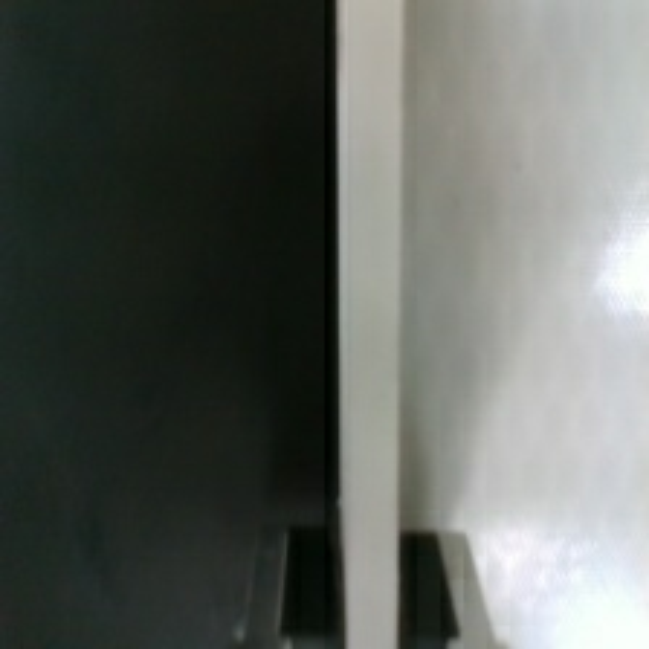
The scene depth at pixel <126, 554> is 0.106 meters.
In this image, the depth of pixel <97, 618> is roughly 0.108 meters.
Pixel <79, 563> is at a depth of 0.106 meters.
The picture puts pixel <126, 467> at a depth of 0.103 meters.
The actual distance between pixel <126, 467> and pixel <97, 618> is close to 0.023 meters.
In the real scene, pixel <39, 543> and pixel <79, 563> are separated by 0.009 meters, point to point.
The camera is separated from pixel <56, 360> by 0.100 meters.
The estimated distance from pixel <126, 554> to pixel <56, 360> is 0.029 meters.
